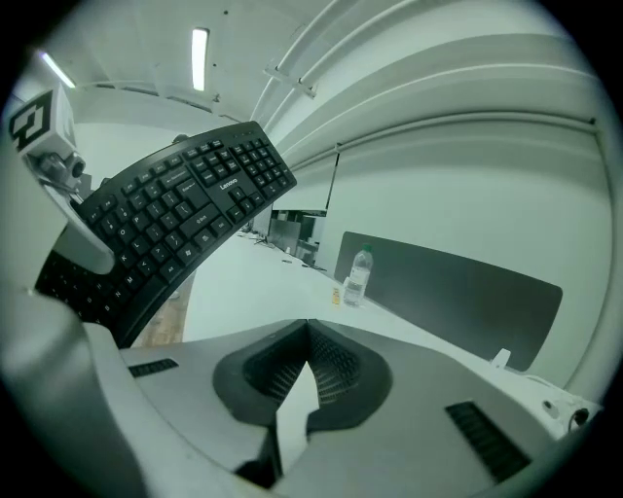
**Quick one: depth of the point at 335,257?**
Depth: 44.4 in.

**Is the point at 316,187 farther from the camera than the point at 333,255?**
yes

**What's the depth to the point at 231,220?**
Roughly 6.4 in.

**Quick one: depth of the keyboard @ 181,210?**
Estimated at 4.8 in.

**I'm trying to figure out if the point at 326,233 or the point at 294,166 is closer to the camera. Which?**
The point at 326,233 is closer.

**Determine the distance from the keyboard @ 181,210 to the point at 335,257.**
The distance is about 41.7 in.

